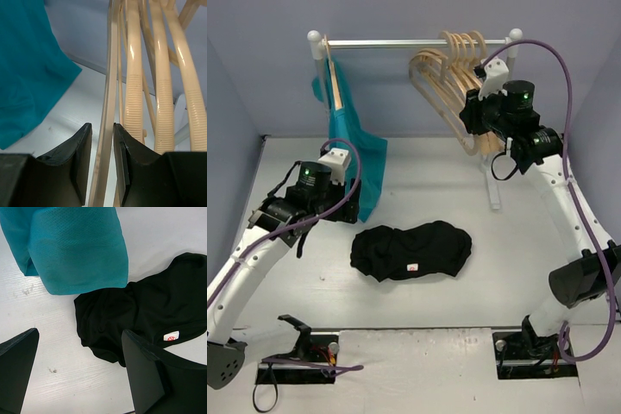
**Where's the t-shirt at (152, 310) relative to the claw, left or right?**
That's right.

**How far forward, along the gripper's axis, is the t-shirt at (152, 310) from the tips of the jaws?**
Close to 12.6 cm.

